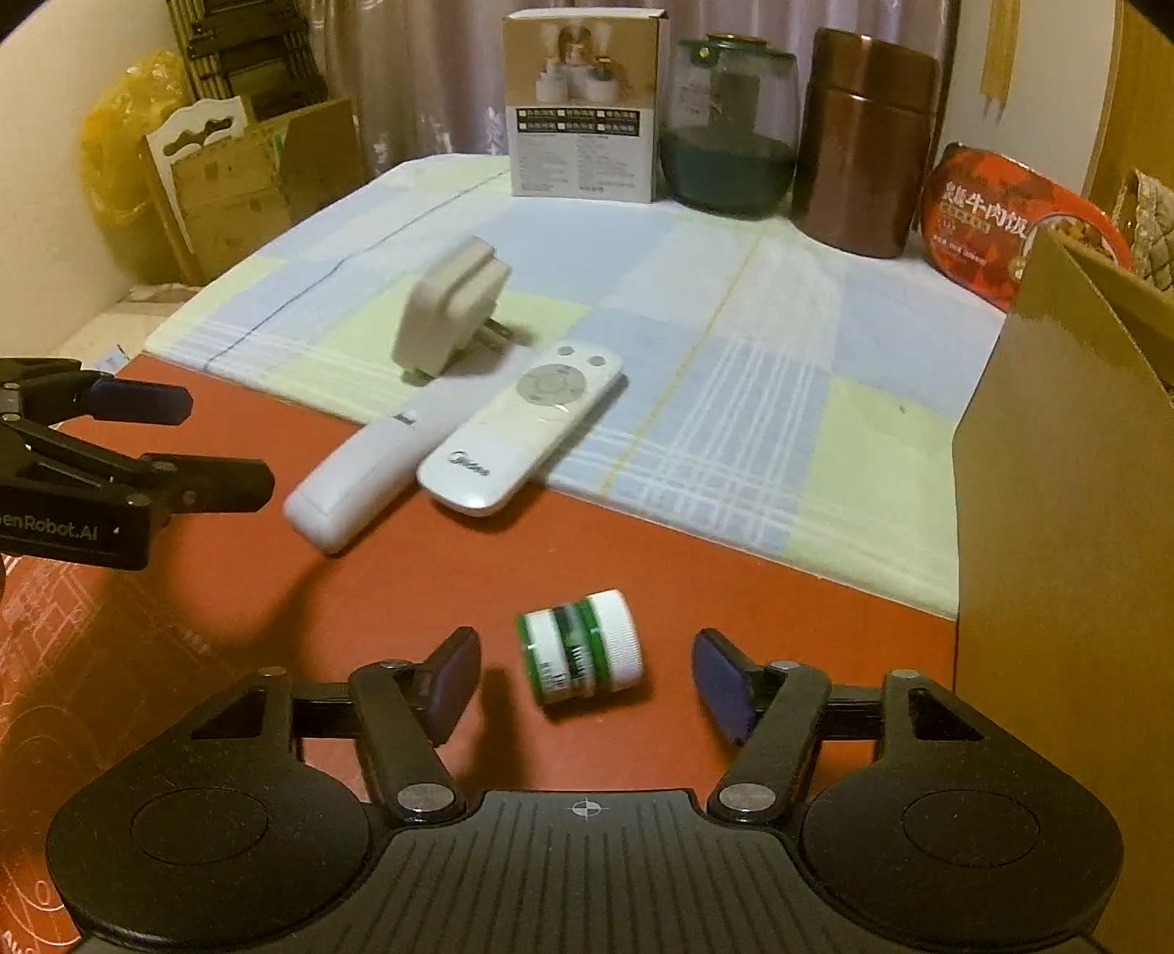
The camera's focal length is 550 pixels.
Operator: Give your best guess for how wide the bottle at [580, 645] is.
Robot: ~3.3 cm
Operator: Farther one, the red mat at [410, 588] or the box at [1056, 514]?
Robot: The red mat
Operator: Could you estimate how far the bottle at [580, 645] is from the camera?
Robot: ~15.1 cm
